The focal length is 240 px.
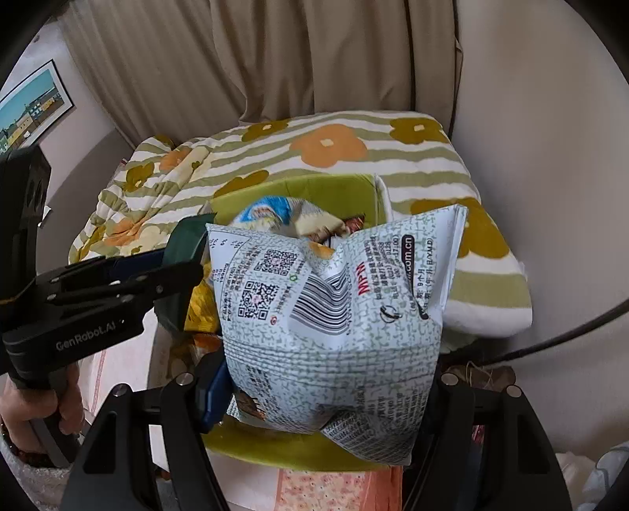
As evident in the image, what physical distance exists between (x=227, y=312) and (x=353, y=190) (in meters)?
0.263

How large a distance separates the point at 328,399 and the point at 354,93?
54.03 inches

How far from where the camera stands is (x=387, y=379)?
6.7 centimetres

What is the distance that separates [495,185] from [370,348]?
102.7 centimetres

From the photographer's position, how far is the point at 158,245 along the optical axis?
750 mm

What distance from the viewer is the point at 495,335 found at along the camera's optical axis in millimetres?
375

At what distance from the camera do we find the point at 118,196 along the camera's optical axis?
0.908m

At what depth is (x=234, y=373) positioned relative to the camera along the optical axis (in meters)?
0.086

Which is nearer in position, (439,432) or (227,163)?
(439,432)

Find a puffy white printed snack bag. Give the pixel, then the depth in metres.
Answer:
(334, 295), 0.088 metres

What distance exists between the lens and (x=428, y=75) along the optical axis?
83.9 centimetres

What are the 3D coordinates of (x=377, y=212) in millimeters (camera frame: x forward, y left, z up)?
(303, -80, 73)

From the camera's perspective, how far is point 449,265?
77mm

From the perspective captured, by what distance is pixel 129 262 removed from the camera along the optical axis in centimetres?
13.9

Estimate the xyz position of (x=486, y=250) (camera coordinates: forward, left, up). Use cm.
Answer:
(44.3, -38.1, 4.1)

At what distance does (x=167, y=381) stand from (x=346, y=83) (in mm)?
1359

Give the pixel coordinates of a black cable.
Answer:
(569, 334)

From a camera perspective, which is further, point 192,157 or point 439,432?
point 192,157

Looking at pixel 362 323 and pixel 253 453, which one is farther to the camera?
pixel 253 453
